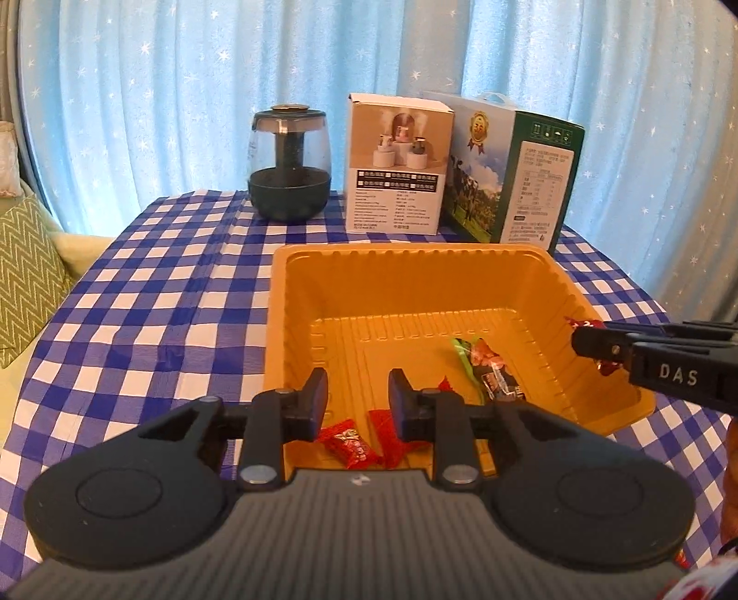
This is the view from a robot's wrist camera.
Depth reading at the surface at (491,119)?
Answer:
approximately 36.9 cm
Depth reading at the surface at (152,196)?
Answer:
approximately 80.8 cm
Depth reading at the surface at (470,277)?
Answer:
approximately 32.6 cm
Depth reading at the surface at (490,153)?
Answer:
approximately 38.4 cm
Depth reading at the surface at (379,27)?
Answer:
approximately 59.0 cm
Depth reading at the surface at (500,274)?
Answer:
approximately 33.0 cm
Depth of the surface at (343,452) from the viewer?
Answer:
approximately 20.4 cm
I want to know how far the surface at (470,277) is from the surface at (490,153).
Answer:
approximately 17.7 cm
